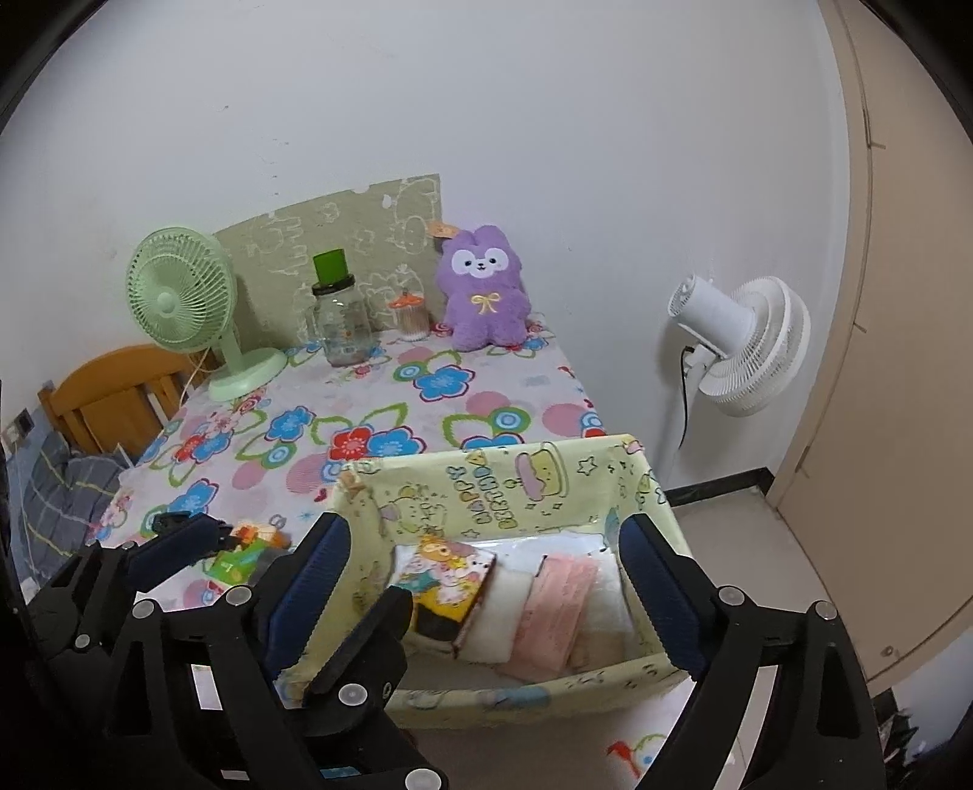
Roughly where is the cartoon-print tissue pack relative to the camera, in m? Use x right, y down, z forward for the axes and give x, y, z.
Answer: (-0.021, 0.098, 0.204)
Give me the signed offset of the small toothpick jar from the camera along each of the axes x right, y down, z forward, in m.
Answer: (-0.125, -0.168, 0.607)
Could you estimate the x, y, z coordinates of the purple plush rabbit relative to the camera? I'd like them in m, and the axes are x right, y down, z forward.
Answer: (0.001, -0.199, 0.550)
